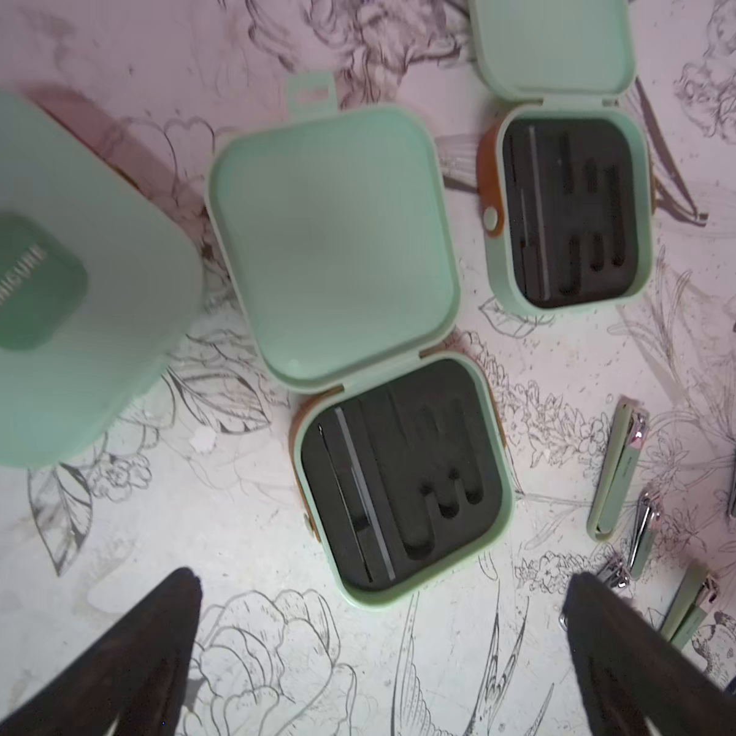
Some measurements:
- side-to-side offset of the small clipper @ column 628, row 430 from fingertips
- 6.3 inches to the right
- To point the jaws dead-on at the case @ column 322, row 190, how much should they move horizontally and vertically in the gripper frame?
- 1.1 inches to the left; 2.7 inches up
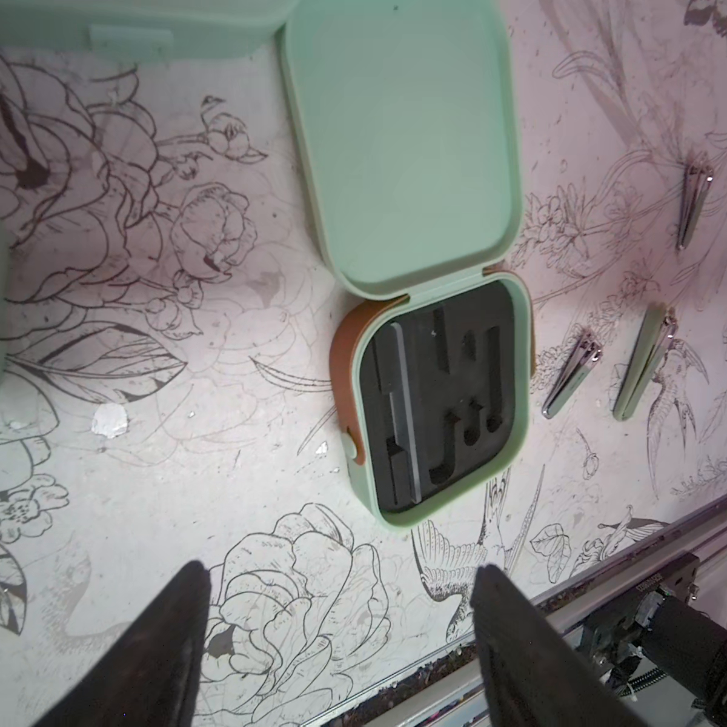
- side-to-side offset of the mint-green rounded-square plastic case @ column 398, row 79 from fingertips
- 0.9 inches to the right
